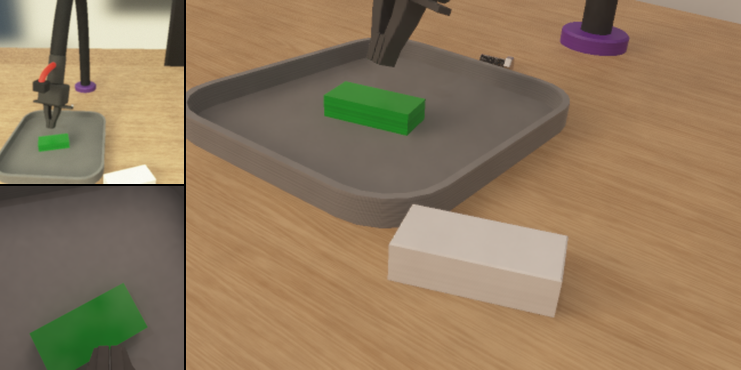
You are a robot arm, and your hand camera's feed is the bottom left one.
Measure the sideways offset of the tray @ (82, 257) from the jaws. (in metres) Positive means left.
0.024
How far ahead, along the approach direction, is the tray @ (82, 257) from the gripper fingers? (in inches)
2.5
